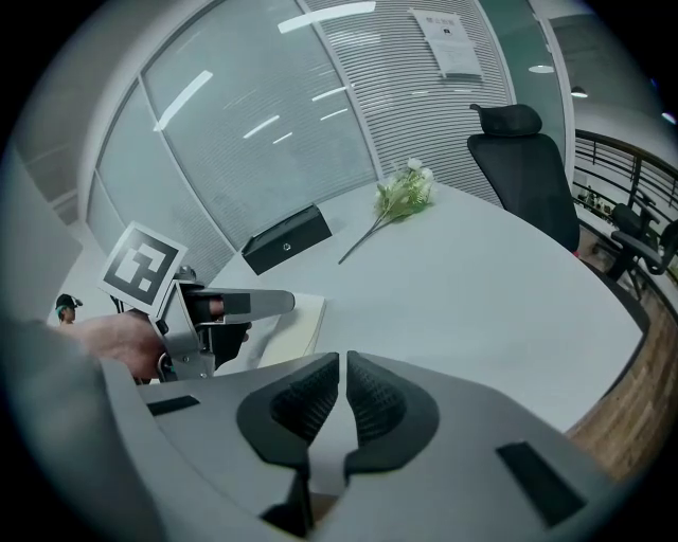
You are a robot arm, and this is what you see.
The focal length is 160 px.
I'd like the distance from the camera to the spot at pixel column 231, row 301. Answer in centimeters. 13.0 centimeters
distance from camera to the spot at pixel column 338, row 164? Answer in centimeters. 79.6 centimeters
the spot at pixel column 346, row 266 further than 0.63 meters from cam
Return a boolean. false
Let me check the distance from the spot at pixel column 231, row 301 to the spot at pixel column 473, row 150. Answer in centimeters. 77.3 centimeters
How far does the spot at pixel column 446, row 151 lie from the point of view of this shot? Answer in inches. 28.4 inches
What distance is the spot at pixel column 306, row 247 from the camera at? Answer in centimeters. 43.1 centimeters
